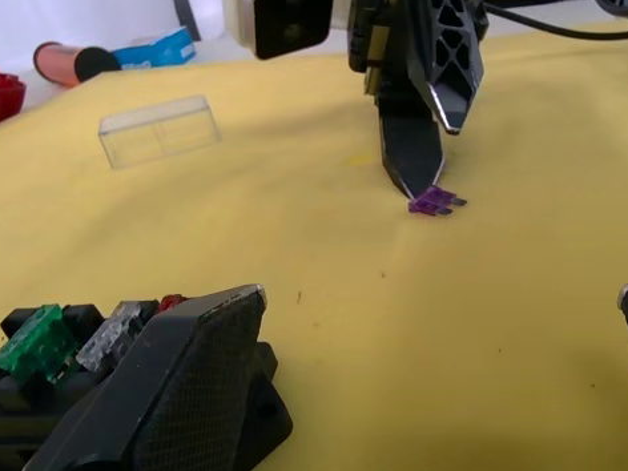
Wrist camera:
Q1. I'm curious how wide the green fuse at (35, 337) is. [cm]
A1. Close to 1.8 cm.

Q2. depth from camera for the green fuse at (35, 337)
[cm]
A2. The camera is 12.1 cm from the green fuse at (35, 337).

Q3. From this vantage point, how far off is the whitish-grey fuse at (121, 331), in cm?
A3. Around 12.0 cm.

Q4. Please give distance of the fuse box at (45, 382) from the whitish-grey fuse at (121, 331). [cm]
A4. Around 2.1 cm.

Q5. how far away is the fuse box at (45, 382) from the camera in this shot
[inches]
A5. Close to 4.7 in.

